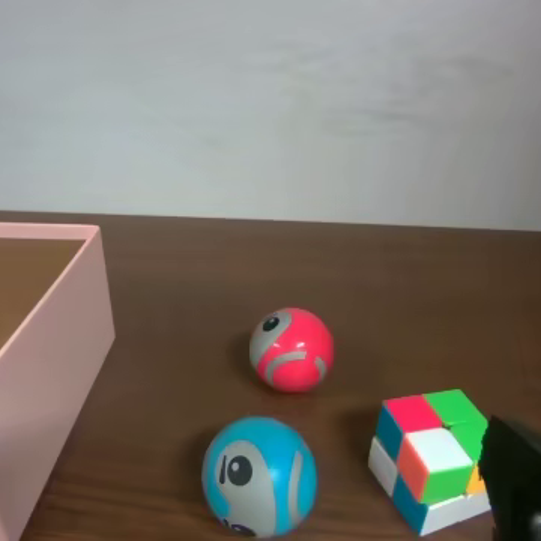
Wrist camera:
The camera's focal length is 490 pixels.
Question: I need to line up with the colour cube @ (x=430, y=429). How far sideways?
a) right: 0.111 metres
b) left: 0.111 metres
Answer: a

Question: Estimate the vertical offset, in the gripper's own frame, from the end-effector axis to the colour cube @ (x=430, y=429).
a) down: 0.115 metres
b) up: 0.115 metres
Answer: a

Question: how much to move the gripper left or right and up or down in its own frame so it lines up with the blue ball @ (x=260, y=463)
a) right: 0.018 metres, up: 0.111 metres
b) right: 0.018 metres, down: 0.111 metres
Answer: b

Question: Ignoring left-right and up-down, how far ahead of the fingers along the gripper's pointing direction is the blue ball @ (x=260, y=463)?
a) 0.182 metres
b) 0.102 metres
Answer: b

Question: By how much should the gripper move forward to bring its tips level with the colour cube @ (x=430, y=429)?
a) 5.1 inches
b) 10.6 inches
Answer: a

